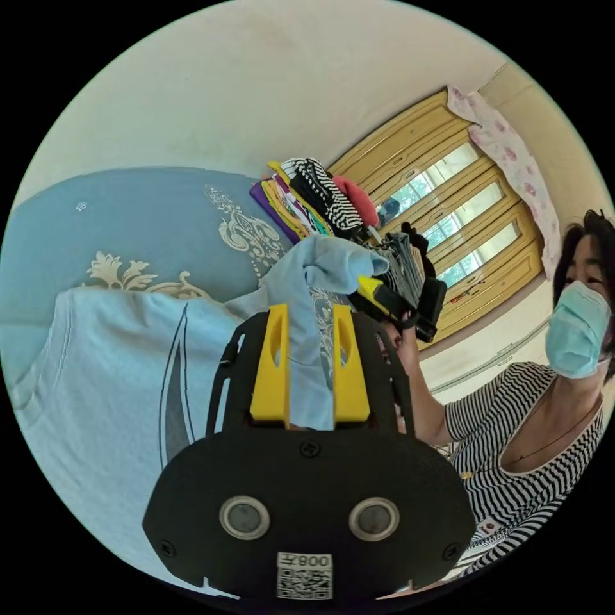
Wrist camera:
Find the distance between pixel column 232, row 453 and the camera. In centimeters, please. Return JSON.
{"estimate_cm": 4.3}

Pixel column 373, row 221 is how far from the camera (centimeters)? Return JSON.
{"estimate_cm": 87.5}

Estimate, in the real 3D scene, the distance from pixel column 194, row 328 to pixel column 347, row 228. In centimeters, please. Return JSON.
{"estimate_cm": 52.9}

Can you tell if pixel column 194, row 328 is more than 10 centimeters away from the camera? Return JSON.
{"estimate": true}

